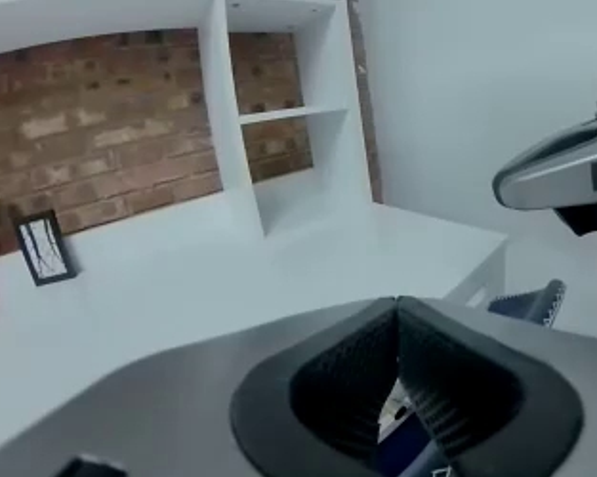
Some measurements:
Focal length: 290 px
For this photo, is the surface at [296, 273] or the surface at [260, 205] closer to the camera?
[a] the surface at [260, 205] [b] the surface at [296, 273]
b
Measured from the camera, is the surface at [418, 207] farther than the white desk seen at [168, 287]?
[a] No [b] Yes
b
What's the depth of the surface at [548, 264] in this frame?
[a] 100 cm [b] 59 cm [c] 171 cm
b
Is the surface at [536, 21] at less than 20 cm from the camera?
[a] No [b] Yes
a
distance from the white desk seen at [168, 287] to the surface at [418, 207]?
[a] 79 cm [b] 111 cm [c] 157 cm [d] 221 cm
a
